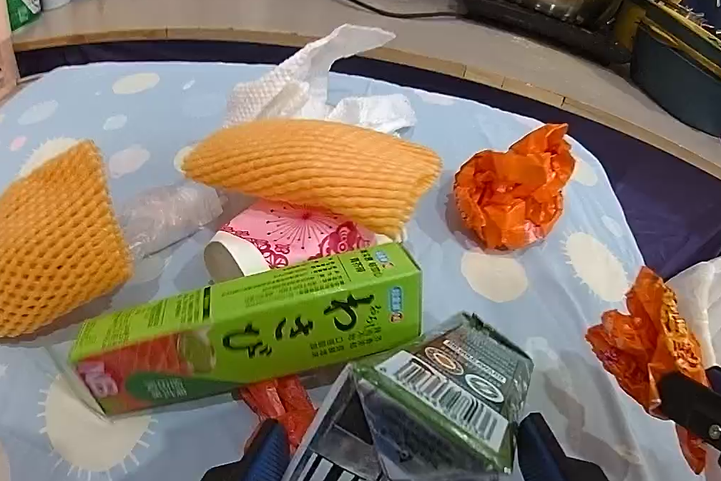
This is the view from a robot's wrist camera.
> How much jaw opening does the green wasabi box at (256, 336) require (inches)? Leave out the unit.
1.7
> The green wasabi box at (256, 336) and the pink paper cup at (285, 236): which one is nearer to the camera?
green wasabi box
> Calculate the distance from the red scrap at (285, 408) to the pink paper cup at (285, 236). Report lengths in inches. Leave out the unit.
3.1
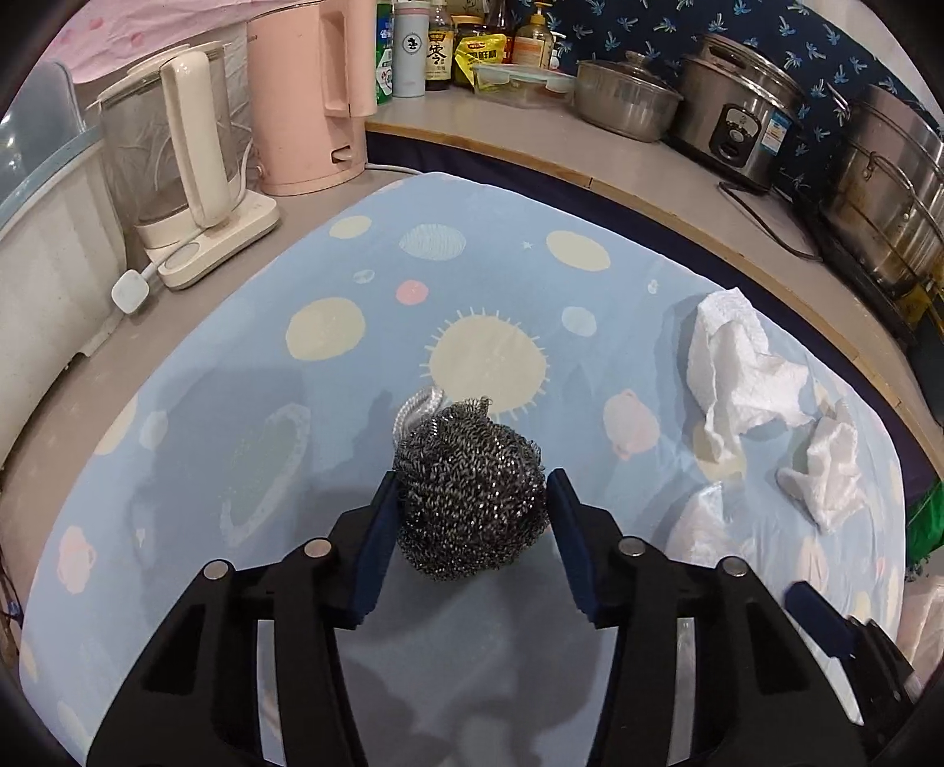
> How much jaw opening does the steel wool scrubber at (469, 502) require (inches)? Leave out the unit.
1.8
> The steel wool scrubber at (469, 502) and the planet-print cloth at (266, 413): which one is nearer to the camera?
steel wool scrubber
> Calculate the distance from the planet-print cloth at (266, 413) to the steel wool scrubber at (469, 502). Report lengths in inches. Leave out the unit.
4.7
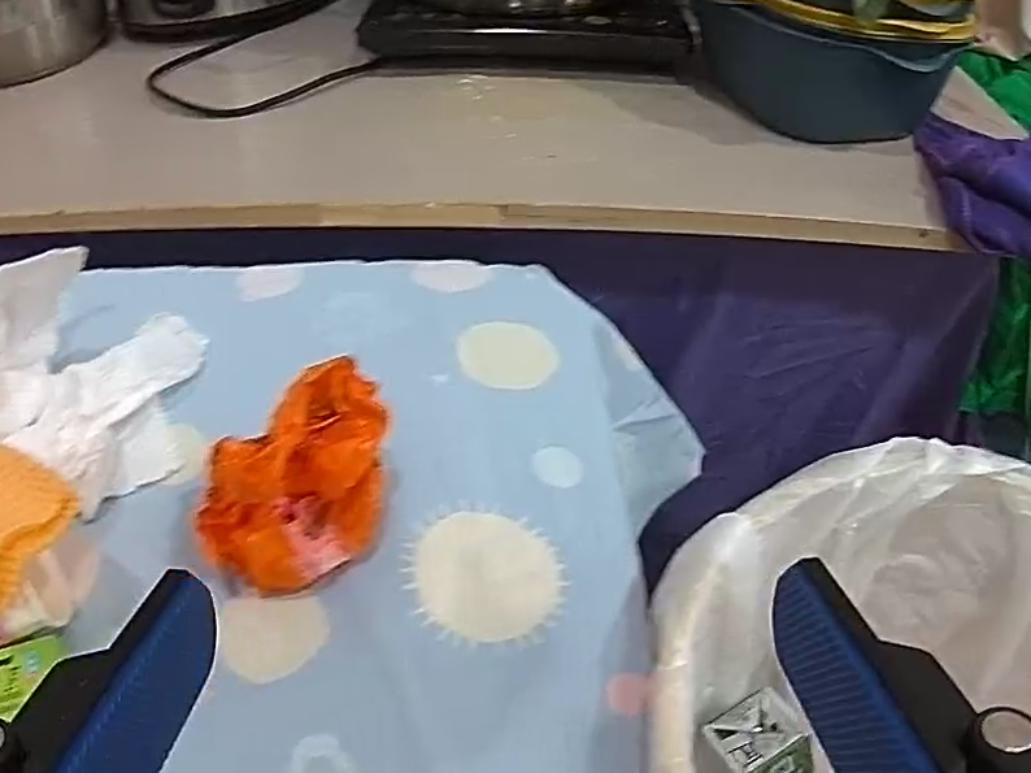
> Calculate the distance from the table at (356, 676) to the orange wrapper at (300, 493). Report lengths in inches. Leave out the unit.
3.0
